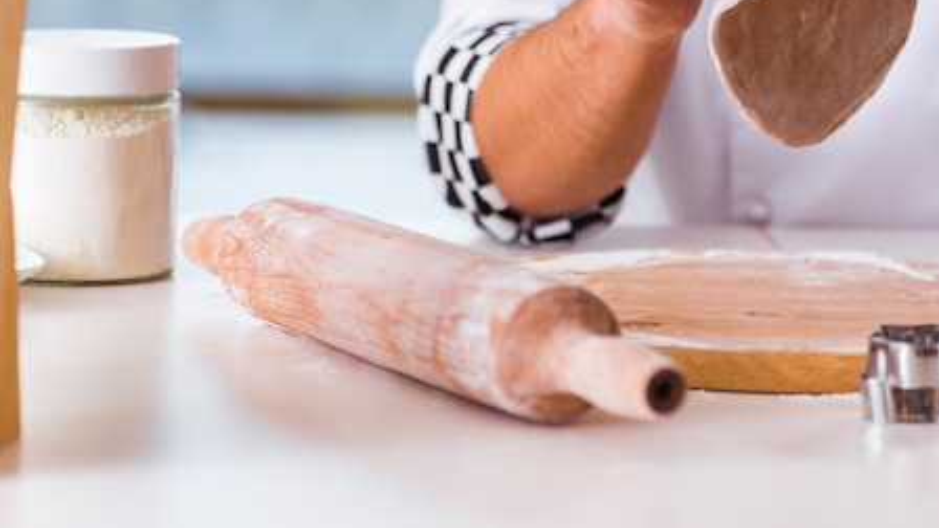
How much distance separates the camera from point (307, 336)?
181.6 cm
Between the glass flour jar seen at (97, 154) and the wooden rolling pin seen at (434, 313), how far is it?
39.6 cm
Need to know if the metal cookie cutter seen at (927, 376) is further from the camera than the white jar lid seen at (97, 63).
No
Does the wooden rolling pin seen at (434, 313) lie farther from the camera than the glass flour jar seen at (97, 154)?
No
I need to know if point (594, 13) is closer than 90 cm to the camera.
No
